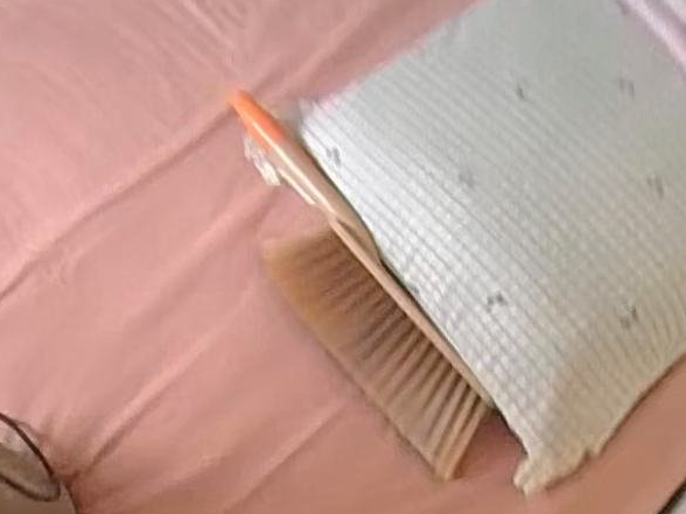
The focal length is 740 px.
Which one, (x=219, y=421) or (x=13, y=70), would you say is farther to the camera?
(x=13, y=70)

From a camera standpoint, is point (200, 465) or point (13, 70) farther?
point (13, 70)

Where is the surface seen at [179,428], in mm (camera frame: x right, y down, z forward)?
(-162, 170, 728)

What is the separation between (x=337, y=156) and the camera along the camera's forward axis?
755 mm

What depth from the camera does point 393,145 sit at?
28.47 inches

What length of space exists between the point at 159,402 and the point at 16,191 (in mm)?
289

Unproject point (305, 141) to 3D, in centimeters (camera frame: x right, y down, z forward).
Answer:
(-3.9, -12.0, 77.1)

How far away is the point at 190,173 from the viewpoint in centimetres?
81.4

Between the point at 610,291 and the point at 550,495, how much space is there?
195 millimetres

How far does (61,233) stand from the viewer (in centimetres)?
77.4

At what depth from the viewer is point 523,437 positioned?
66.9 cm

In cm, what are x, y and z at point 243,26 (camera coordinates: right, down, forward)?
(-12.3, -28.4, 91.7)

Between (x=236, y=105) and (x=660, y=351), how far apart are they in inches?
19.61

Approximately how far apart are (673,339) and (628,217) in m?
0.13

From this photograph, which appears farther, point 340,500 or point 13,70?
point 13,70

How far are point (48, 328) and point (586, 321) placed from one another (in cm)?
52.5

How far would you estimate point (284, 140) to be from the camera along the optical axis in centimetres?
78.9

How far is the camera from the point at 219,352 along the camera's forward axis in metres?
0.75

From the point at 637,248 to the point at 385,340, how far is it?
25.0 centimetres

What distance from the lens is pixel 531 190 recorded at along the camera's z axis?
0.69 m

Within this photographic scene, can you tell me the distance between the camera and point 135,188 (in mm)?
802
